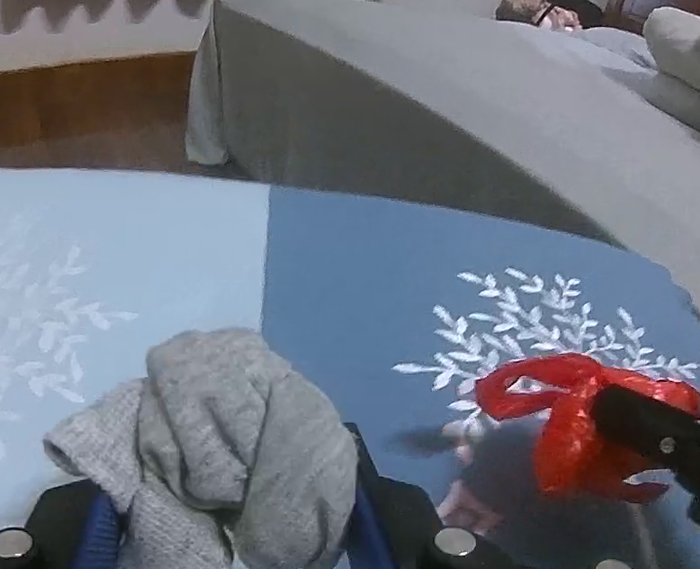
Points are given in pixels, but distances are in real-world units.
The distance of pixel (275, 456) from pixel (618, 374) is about 5.9 inches.
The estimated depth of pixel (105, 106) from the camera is 70.1 inches.
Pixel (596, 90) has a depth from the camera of 49.1 inches.
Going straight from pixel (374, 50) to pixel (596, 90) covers 24.8 inches.
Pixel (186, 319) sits 9.8 inches from the camera.
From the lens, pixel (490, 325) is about 11.7 inches away.
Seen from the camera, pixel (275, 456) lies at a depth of 3.6 inches.
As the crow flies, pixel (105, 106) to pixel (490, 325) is 74.1 inches.
